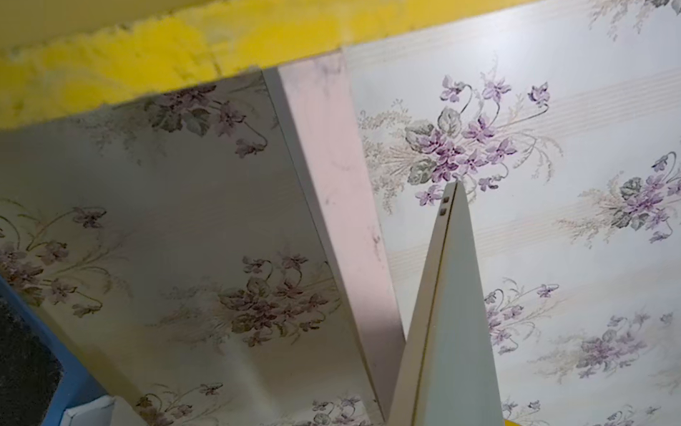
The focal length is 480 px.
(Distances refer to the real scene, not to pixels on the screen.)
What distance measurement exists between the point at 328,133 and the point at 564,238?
456 mm

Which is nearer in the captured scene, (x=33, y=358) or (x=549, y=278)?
(x=33, y=358)

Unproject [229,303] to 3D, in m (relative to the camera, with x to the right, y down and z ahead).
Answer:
(-0.103, 0.082, 0.483)

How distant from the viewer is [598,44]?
0.363 meters

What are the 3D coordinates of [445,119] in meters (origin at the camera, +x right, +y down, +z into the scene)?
(0.089, -0.072, 0.394)

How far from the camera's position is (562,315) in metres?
0.555

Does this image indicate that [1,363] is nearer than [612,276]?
Yes

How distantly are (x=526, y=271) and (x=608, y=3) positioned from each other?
0.868ft

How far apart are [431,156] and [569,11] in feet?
0.492

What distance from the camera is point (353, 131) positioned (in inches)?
3.84

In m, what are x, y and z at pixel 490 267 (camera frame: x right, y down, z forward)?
(0.162, 0.054, 0.497)

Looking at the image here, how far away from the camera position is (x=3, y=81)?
8.8 cm

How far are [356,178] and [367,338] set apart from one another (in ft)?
0.161

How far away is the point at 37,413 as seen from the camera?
336mm

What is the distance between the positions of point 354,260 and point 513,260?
0.422 meters

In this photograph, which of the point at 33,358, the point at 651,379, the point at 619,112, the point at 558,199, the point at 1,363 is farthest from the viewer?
the point at 651,379

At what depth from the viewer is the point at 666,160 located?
43.5cm

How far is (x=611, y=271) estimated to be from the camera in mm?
519

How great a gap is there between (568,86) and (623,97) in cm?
5.7

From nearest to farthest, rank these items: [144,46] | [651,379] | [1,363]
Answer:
[144,46], [1,363], [651,379]

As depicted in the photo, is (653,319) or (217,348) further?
(653,319)

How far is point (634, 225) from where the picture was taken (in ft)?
1.581

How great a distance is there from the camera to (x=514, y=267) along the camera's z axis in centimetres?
50.1
